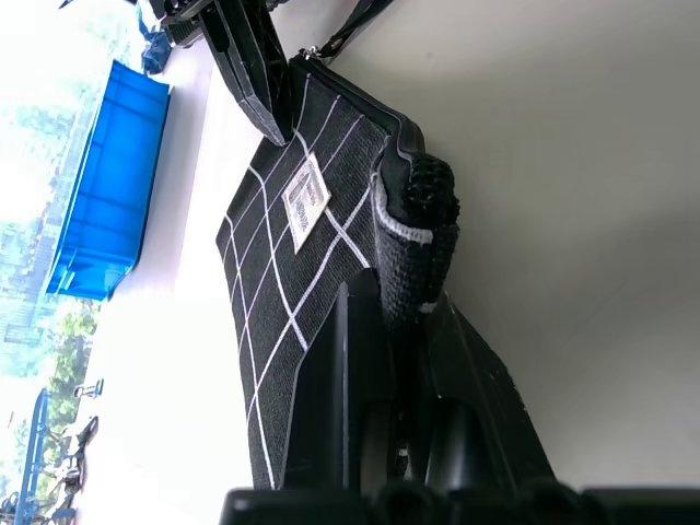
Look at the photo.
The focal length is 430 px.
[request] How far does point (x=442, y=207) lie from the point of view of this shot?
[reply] 6.2 centimeters
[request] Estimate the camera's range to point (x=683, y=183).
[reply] 8.2 centimeters
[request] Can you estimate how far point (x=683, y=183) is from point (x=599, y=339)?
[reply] 3.4 centimeters
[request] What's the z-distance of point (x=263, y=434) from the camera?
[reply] 14.4 centimeters
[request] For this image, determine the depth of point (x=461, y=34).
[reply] 14.3 centimeters
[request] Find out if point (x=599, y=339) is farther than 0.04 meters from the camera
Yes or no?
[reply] Yes
